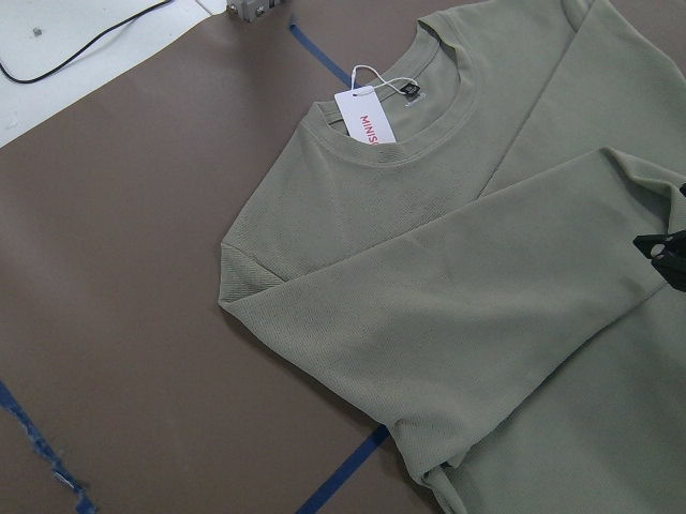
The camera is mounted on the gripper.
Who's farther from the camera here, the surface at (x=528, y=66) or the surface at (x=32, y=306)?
The surface at (x=528, y=66).
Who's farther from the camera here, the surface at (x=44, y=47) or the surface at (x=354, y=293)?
The surface at (x=44, y=47).
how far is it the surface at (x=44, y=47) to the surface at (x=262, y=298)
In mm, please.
Roughly 468 mm.
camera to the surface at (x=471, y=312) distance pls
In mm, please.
Roughly 412 mm.
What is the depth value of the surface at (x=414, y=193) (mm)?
Roughly 454 mm.
